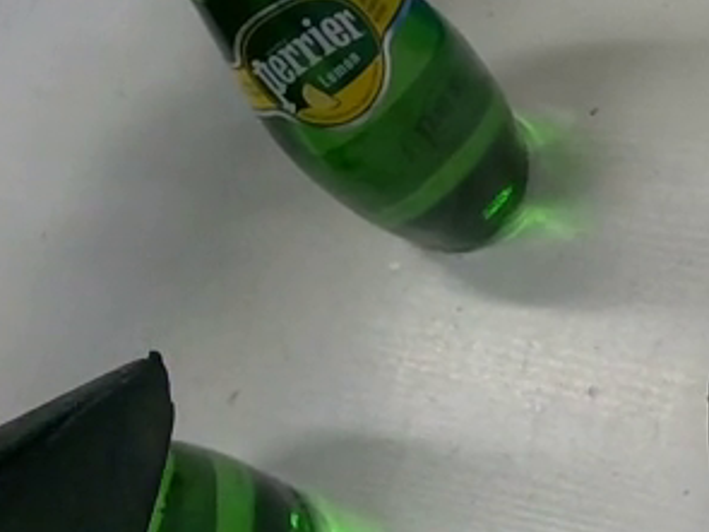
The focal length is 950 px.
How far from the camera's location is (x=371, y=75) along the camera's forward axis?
0.26 meters

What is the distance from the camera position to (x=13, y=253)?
479 mm

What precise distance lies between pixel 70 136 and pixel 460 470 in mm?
274

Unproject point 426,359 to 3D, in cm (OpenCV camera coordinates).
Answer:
(2.7, 3.4, 34.5)

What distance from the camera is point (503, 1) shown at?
0.38m

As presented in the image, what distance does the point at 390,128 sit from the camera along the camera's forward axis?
27.5cm

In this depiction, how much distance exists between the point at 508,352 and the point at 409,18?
0.407ft

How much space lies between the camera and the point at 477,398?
1.084 feet

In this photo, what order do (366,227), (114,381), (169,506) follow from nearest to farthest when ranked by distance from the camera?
(114,381), (169,506), (366,227)

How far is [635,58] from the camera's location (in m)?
0.34

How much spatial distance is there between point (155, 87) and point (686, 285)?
0.909ft

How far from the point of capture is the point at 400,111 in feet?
0.90

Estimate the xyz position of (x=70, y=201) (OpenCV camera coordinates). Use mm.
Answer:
(-134, -31, 471)

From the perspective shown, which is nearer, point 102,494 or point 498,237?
point 102,494

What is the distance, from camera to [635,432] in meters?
0.30

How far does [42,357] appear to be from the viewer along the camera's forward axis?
1.459 ft

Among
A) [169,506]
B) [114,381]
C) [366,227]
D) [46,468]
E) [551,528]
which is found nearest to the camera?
[46,468]

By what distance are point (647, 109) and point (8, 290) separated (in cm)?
31.0

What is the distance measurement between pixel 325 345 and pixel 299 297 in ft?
0.08

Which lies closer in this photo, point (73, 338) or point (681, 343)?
point (681, 343)

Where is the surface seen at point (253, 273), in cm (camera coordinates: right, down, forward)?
(-4.1, 0.3, 39.9)

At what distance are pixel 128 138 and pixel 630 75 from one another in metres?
0.24

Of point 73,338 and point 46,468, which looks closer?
point 46,468
